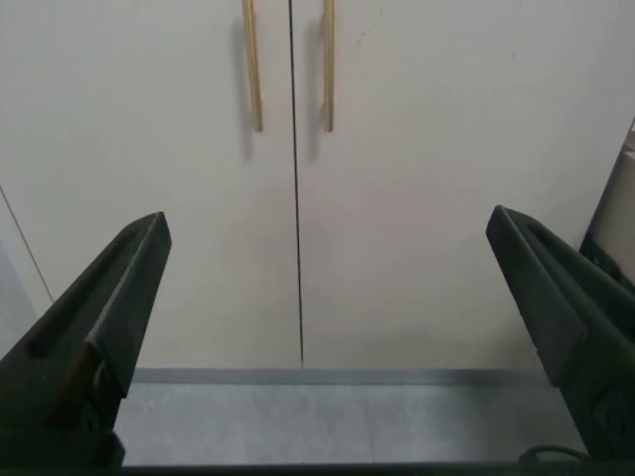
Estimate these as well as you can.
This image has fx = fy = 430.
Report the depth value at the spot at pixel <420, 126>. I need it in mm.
Maybe 513 millimeters.
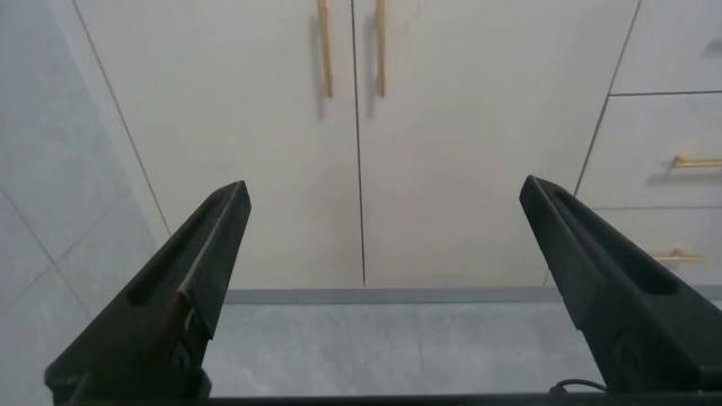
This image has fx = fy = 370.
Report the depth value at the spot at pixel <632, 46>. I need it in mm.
Maybe 534 millimeters.
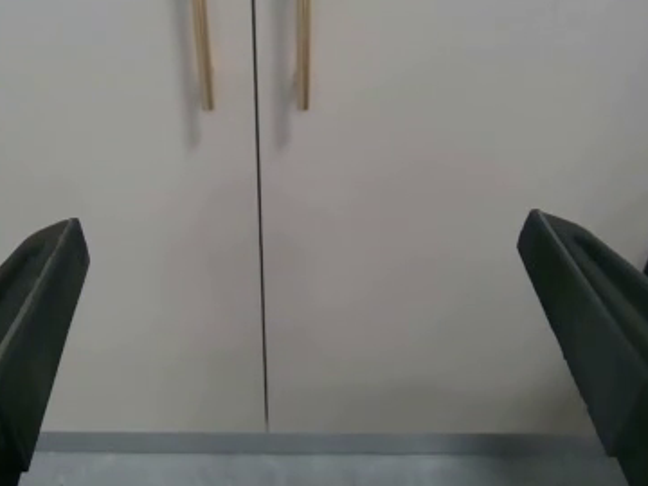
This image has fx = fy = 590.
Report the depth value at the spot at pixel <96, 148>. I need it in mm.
Maybe 520 millimeters.
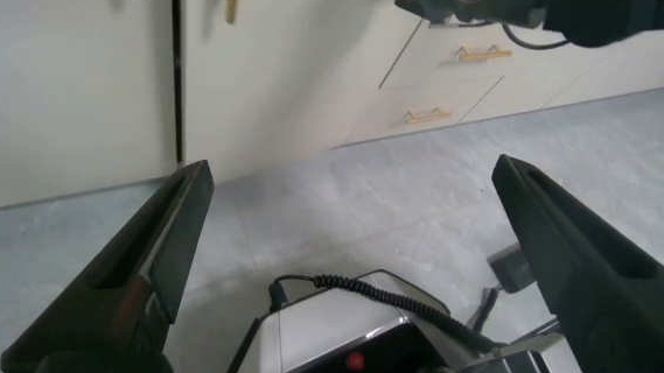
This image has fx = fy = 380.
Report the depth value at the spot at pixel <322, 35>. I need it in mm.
Maybe 580 millimeters.
